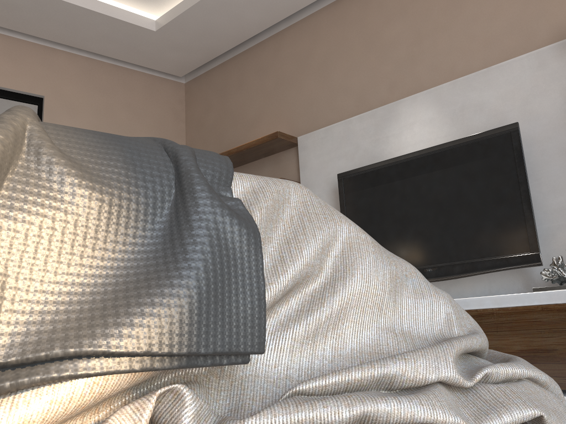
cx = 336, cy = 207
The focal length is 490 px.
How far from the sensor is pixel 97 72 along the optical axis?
12.7 ft

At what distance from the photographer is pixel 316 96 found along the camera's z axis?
11.2ft

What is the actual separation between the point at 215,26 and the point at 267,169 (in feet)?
3.68

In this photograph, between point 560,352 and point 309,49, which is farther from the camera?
point 309,49

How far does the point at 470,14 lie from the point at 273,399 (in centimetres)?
274

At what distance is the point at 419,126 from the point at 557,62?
0.79 metres

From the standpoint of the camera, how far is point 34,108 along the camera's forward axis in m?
3.57

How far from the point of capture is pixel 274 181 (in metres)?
0.64

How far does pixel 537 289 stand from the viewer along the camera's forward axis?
6.52 ft

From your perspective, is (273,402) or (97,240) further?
(273,402)

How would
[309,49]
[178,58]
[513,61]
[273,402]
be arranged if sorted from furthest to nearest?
[178,58]
[309,49]
[513,61]
[273,402]

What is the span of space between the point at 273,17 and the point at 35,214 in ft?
11.3

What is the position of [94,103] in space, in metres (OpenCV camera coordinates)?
(-1.90, -0.81, 3.82)

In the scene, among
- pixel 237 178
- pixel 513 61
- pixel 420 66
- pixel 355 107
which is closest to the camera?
pixel 237 178

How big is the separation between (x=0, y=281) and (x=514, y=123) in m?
2.32

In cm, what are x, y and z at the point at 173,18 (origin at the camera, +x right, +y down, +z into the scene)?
(-116, -134, 346)

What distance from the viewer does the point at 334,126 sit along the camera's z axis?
3.22 m

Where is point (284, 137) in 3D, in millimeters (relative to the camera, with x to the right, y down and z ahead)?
(-350, -472, 3305)

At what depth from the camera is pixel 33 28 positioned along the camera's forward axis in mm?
3445

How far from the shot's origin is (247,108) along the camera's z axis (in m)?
3.83

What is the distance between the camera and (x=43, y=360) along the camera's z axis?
347 mm

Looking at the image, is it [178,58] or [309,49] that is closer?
[309,49]

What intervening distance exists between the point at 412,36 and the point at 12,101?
9.33 feet
